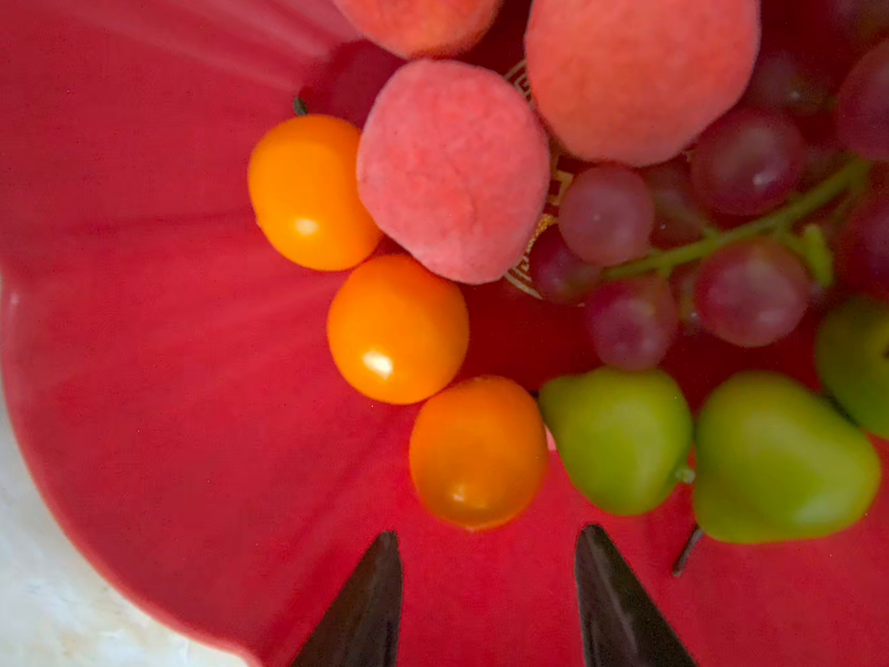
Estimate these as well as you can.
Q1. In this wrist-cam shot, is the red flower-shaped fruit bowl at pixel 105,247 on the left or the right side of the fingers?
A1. left

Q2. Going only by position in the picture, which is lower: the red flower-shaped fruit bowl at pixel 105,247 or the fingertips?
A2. the fingertips

